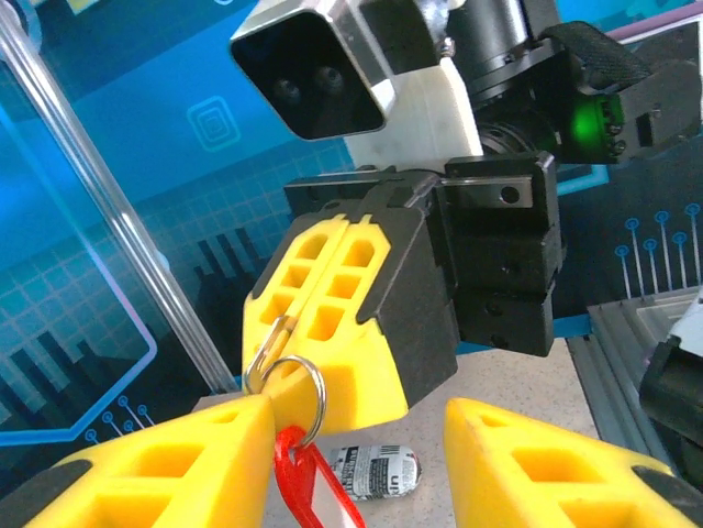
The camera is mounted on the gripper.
Prompt: Tell me the distance between the camera and the point at (428,281).
Response: 12.4 centimeters

Prompt: Depth comparison between the point at (471,455) and the point at (364,33): which is farther?
Response: the point at (364,33)

Prompt: Depth estimate for the point at (367,39), please.
Response: 11.4 centimeters

Prompt: What's the distance to the point at (307,294) from the camera position?
Response: 12.3 centimeters

